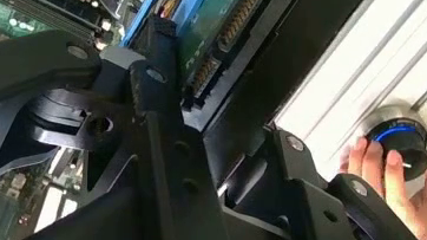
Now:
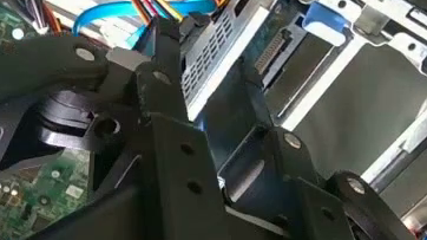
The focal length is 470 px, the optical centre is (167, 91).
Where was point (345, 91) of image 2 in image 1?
out of view
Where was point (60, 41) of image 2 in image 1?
on the gripper
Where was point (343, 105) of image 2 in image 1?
out of view
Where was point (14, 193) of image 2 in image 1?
hidden
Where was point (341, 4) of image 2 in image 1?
out of view
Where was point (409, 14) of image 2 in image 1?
out of view
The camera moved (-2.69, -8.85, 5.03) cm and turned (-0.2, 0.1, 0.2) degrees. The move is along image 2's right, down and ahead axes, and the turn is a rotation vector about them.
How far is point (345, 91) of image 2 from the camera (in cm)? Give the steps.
Match in image 1: out of view, so can't triangulate
Estimated depth ≈ 29.0 cm
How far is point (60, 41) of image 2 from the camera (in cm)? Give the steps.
Match in image 1: it moves with the camera, so can't triangulate
Estimated depth ≈ 11.2 cm
